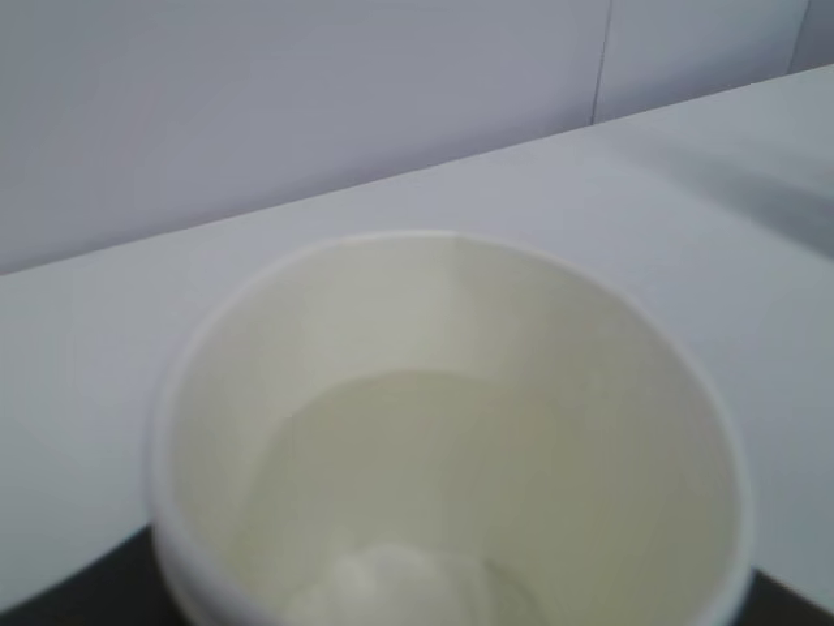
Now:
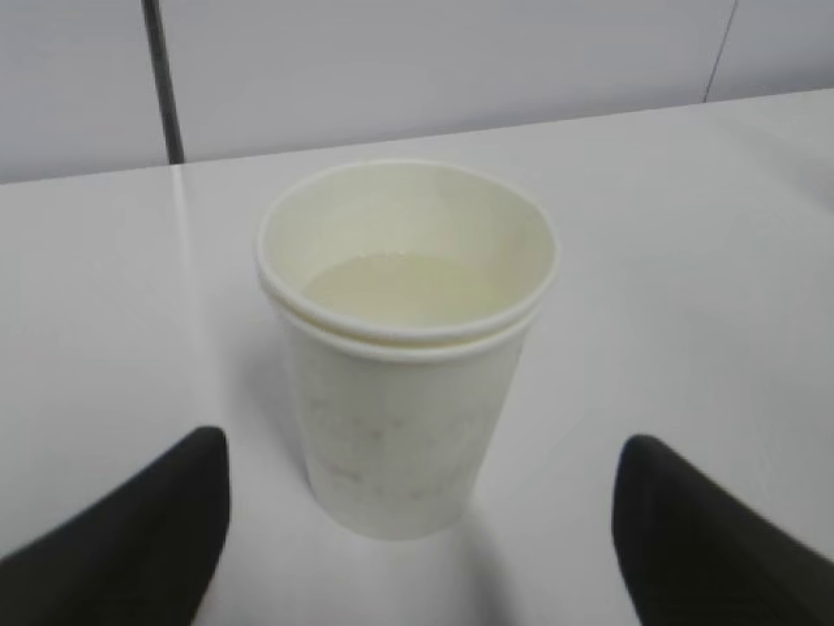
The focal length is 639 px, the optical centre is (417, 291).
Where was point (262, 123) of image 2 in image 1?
[75, 213]
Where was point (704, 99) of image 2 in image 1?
[592, 121]
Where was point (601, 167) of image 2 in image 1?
[507, 214]
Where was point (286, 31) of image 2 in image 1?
[88, 95]
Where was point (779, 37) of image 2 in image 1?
[658, 48]
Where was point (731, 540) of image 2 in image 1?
on the gripper
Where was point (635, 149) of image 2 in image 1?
[538, 187]
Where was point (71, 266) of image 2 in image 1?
out of view
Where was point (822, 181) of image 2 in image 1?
[741, 200]
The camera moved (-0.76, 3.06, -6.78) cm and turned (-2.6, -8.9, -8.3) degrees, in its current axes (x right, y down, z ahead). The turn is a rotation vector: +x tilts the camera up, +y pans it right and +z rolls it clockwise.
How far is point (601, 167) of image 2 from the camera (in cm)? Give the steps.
Same point in image 1: (507, 214)
Lens distortion: small
Corrected for the turn = (507, 214) rotated by (2.6, 8.9, 8.3) degrees = (625, 203)
Disparity in y = 203 - 167 = 36 px
Pixels from centre = 203 - 291 = -88 px
Depth = (focal length * move down - pixels from centre * move ahead) / disparity = (639 * 3.06 - (-88) * (-6.78)) / 36 = (1955.34 - 596.64) / 36 = 1358.7 / 36 = 37.7 cm
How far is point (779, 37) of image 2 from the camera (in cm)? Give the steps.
Same point in image 1: (658, 48)
Lens distortion: small
Corrected for the turn = (658, 48) rotated by (2.6, 8.9, 8.3) degrees = (824, 42)
Disparity in x = 824 - 779 = 45 px
Pixels from centre = 824 - 417 = 407 px
Depth = (focal length * move right - pixels from centre * move ahead) / disparity = (639 * (-0.76) - 407 * (-6.78)) / 45 = (-485.64 - (-2759.46)) / 45 = 2273.82 / 45 = 50.5 cm
